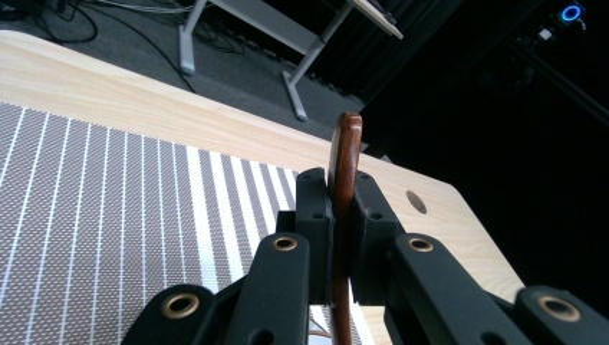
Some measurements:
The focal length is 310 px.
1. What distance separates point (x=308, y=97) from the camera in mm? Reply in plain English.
Depth: 2232 mm.
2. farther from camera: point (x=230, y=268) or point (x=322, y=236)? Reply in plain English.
I'd go with point (x=230, y=268).
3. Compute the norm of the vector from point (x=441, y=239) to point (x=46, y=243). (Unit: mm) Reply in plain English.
Close to 498 mm.
